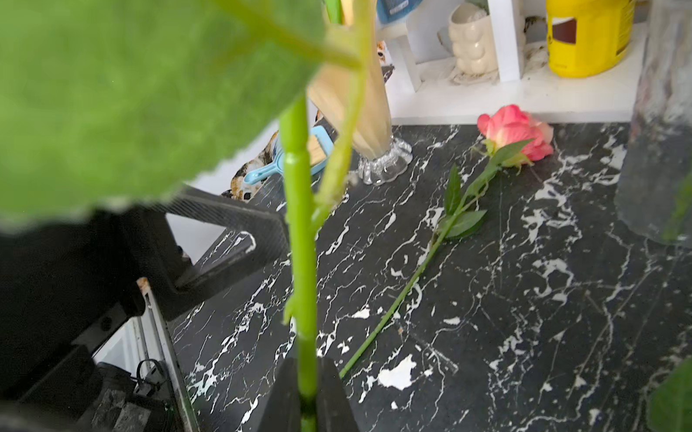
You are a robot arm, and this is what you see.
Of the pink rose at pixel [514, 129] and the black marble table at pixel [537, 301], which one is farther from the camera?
pink rose
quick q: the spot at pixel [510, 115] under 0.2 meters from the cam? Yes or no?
No.
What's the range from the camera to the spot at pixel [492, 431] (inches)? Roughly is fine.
10
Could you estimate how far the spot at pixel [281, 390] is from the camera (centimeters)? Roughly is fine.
7
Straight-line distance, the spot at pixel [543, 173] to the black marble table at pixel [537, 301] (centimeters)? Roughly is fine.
15
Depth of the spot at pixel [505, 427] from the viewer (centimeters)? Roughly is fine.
26
